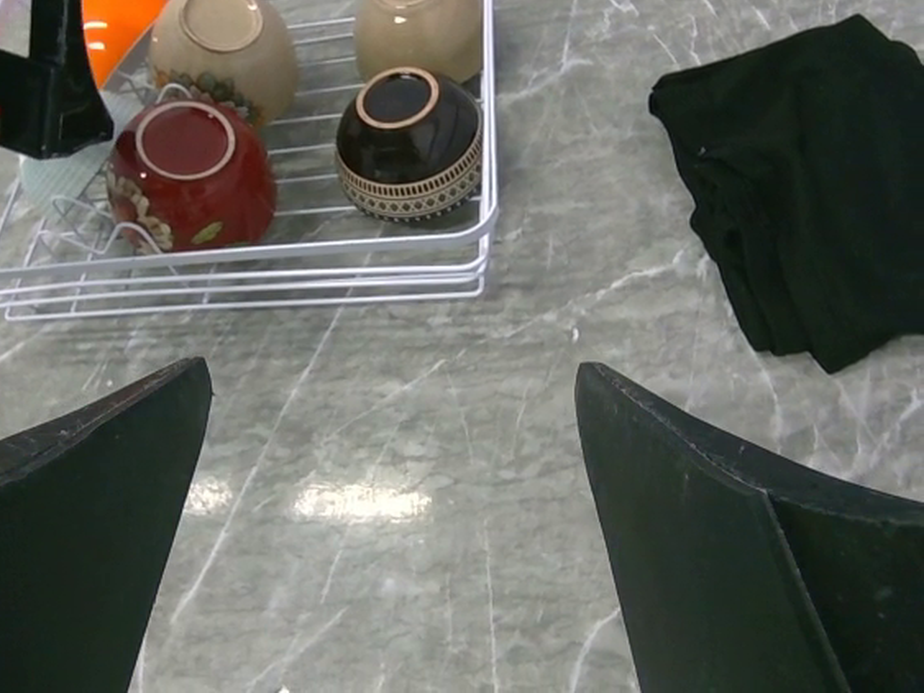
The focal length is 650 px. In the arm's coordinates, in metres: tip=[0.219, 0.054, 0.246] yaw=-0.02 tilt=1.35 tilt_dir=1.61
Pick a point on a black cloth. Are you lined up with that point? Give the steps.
Black cloth: at (798, 133)
Where the gripper would land if it went straight down: (515, 520)
Error right in the image ~ 0.191 m
Error up in the image ~ 0.218 m
Image right, in the arm's axes = (cos(yaw), sin(yaw)) = (cos(-0.02), sin(-0.02)) = (1.000, -0.020)
Image up, in the arm's axes = (-sin(yaw), cos(yaw)) = (0.020, 1.000)
Move = error right * image right + error up * image up = 0.191 * (1.000, -0.020) + 0.218 * (0.020, 1.000) = (0.195, 0.214) m
Target = tip + move = (0.219, 0.054) + (0.195, 0.214) = (0.414, 0.268) m
Length of the move = sqrt(0.195**2 + 0.214**2) = 0.290 m
Lined up (within 0.02 m)? 0.290 >= 0.02, so no
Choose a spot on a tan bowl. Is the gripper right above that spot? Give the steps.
Tan bowl: at (222, 43)
Where the gripper would land if it went straight down: (515, 520)
Error right in the image ~ -0.173 m
Error up in the image ~ 0.309 m
Image right, in the arm's axes = (cos(yaw), sin(yaw)) = (cos(-0.02), sin(-0.02)) = (1.000, -0.020)
Image up, in the arm's axes = (-sin(yaw), cos(yaw)) = (0.020, 1.000)
Move = error right * image right + error up * image up = -0.173 * (1.000, -0.020) + 0.309 * (0.020, 1.000) = (-0.167, 0.312) m
Target = tip + move = (0.219, 0.054) + (-0.167, 0.312) = (0.052, 0.366) m
Length of the move = sqrt((-0.167)**2 + 0.312**2) = 0.354 m
Lined up (within 0.02 m)? 0.354 >= 0.02, so no
